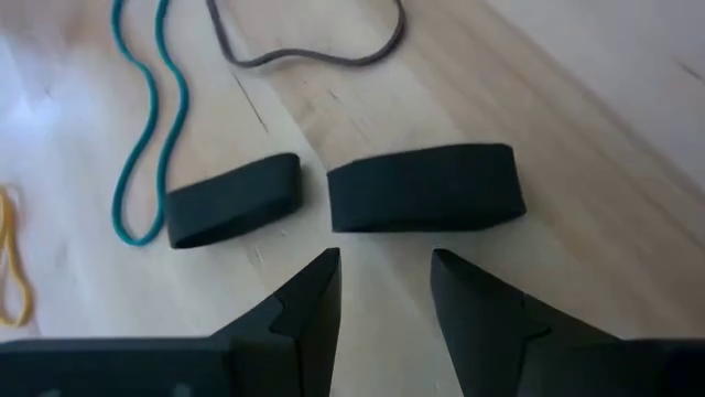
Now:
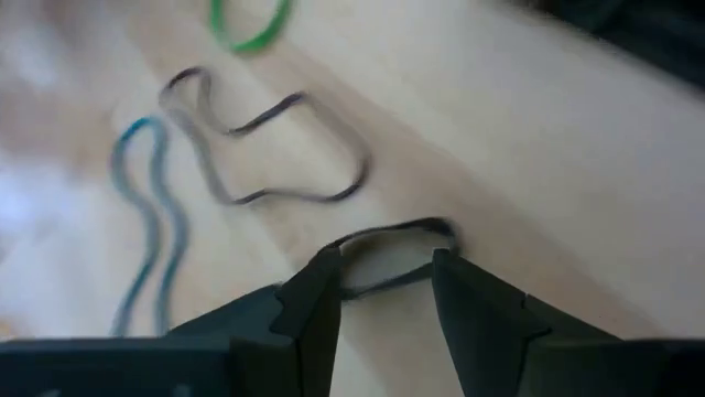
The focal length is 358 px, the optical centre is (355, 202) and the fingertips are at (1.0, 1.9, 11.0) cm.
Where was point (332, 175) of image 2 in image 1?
[363, 33]
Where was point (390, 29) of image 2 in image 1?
out of view
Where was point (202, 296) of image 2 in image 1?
[203, 165]
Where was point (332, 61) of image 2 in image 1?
out of view
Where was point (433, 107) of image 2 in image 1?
out of view
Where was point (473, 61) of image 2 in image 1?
out of view
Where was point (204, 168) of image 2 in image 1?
[214, 21]
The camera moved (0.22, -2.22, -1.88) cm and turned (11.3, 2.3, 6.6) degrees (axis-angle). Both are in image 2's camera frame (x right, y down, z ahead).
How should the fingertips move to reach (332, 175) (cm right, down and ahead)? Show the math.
In image 1: (363, 33)
Lens distortion: small
Corrected for the turn = (363, 33) rotated by (-11.3, -2.3, -6.6) degrees = (334, 114)
Parallax in y = 114 - 175 = -61 px
Pixels from centre = 114 - 202 = -88 px
Depth = (focal length · move down - pixels from centre · move ahead) / parallax = (358 · (-2.22) - (-88) · (-1.88)) / (-61) = (-794.76 - 165.44) / (-61) = -960.2 / (-61) = 15.7 cm
Right of the camera = (x - centre x) · depth / focal length = (332 - 355) · 15.7 / 358 = -1.0 cm
Down from the camera = (y - centre y) · depth / focal length = (175 - 202) · 15.7 / 358 = -1.2 cm
Offset = (right, down, depth) - fingertips = (-1.0, -1.2, 15.7) - (1.0, 1.9, 11.0) = (-2.0, -3.1, 4.7) cm
Would closing now pinch that exact spot? no
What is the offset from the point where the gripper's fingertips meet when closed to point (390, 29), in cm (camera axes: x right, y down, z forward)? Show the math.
In image 1: out of view, so can't triangulate
Depth by eye ≈ 16.0 cm
Right of the camera = (x - centre x) · depth / focal length = (390 - 355) · 16.0 / 358 = 1.6 cm
Down from the camera = (y - centre y) · depth / focal length = (29 - 202) · 16.0 / 358 = -7.7 cm
Offset = (right, down, depth) - fingertips = (1.6, -7.7, 16.0) - (1.0, 1.9, 11.0) = (0.6, -9.6, 5.0) cm
Would closing now pinch that exact spot? no
